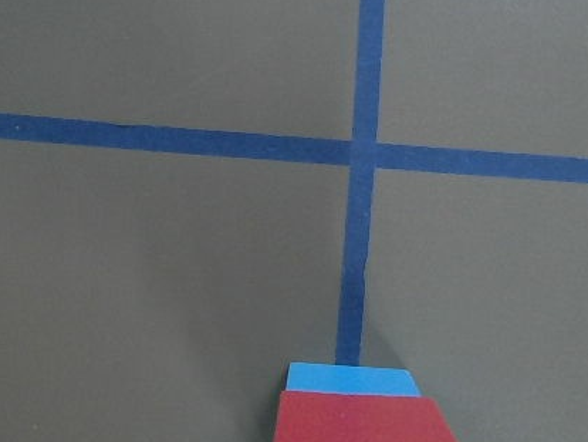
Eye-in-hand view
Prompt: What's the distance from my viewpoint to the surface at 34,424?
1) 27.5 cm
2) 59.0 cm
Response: 1) 27.5 cm

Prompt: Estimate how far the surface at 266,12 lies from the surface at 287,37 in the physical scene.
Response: 1.3 cm.

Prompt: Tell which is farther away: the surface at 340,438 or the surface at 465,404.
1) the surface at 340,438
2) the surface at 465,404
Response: 2) the surface at 465,404

